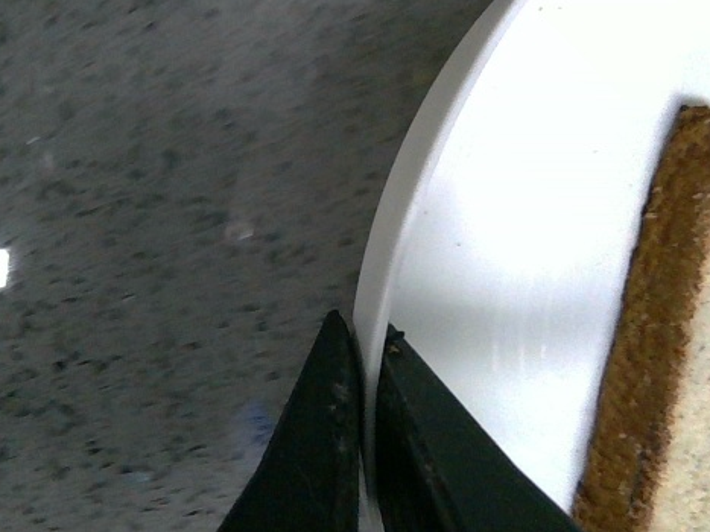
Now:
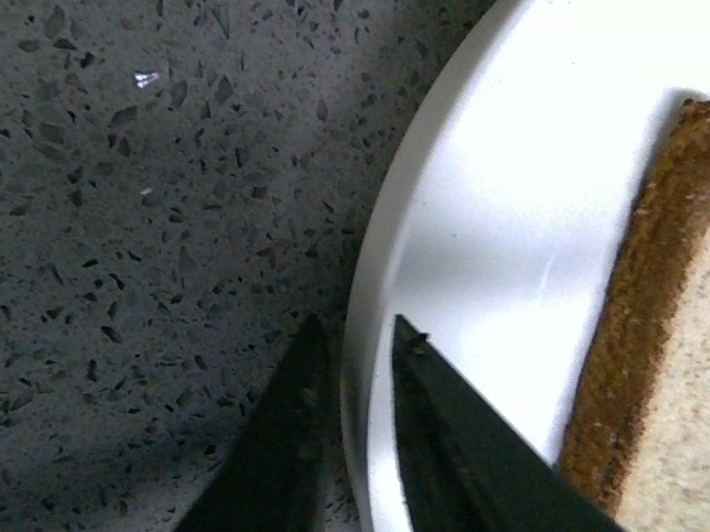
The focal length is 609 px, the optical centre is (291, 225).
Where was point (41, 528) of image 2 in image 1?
out of view
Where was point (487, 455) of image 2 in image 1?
on the gripper
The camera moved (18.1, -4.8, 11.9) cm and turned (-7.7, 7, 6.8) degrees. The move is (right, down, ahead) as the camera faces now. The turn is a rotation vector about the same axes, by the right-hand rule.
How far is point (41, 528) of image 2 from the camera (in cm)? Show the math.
Same point in image 1: out of view, so can't triangulate
Depth by eye ≈ 9.2 cm
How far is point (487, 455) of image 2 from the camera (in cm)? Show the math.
Same point in image 1: it moves with the camera, so can't triangulate
Depth by eye ≈ 6.8 cm
